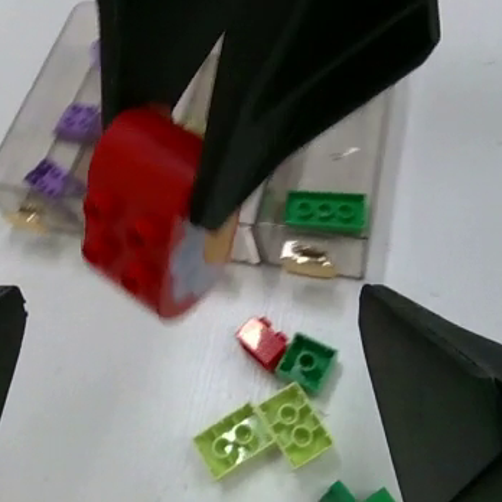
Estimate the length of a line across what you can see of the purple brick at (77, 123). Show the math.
True size: about 3.9 cm
Opposite edges: (77, 103), (77, 142)
Size in the image = 142 - 103 = 39 px
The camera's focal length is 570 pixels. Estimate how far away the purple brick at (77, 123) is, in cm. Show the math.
Depth = focal length * true size / size in the image = 570 * 3.9 / 39 = 57.0 cm
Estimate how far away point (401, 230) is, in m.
0.441
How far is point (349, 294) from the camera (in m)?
0.424
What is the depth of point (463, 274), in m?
0.414
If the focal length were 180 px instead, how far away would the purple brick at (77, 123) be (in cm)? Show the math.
Depth = focal length * true size / size in the image = 180 * 3.9 / 39 = 18.0 cm
